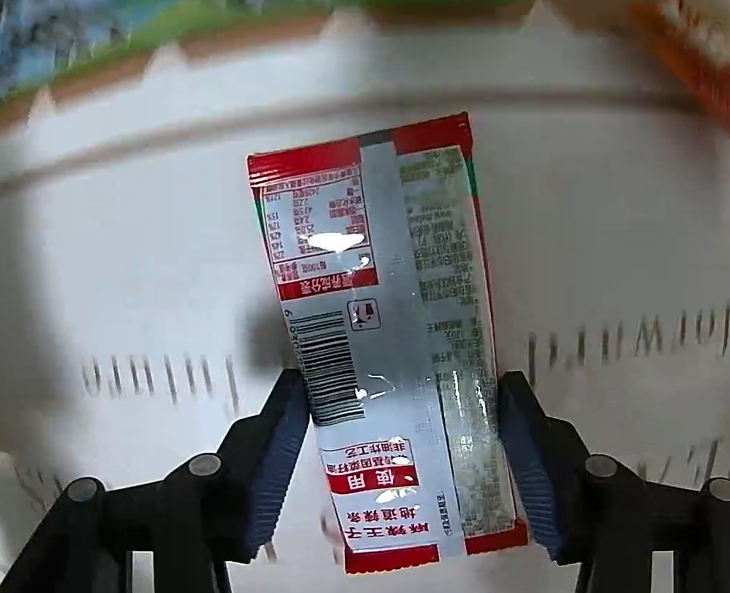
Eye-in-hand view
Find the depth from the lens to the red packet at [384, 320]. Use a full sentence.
The z-distance from the camera to the red packet at [384, 320] is 0.111 m.
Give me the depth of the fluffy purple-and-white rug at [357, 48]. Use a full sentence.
I can't tell, because I don't see any fluffy purple-and-white rug.
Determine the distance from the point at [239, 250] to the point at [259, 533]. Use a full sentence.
The distance of the point at [239, 250] from the point at [259, 533] is about 0.079 m.
